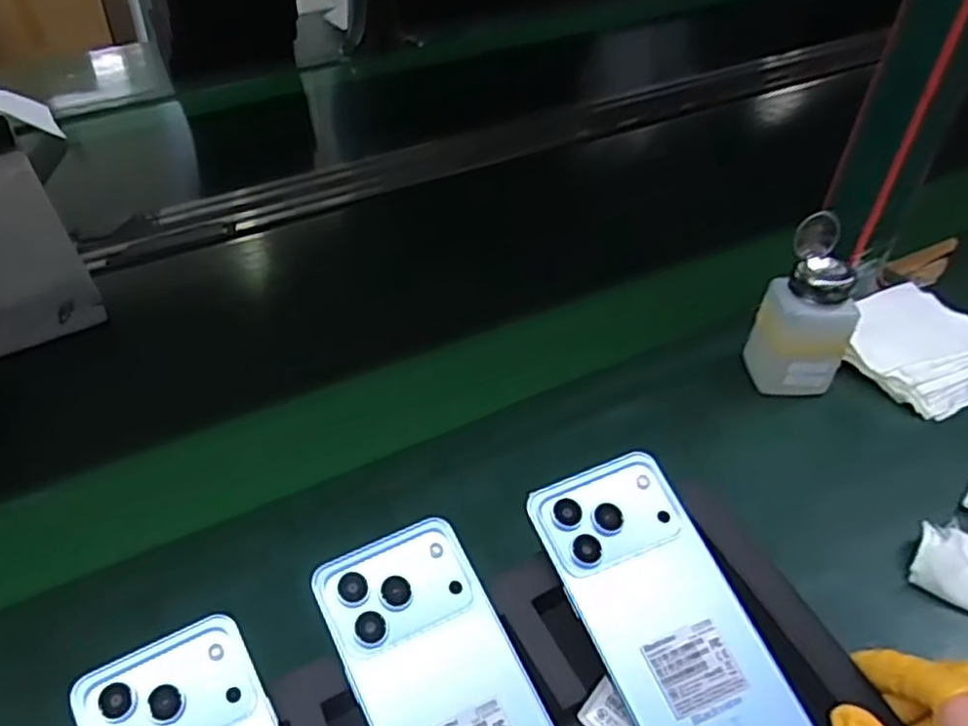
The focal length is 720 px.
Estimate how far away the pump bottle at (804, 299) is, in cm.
53.4
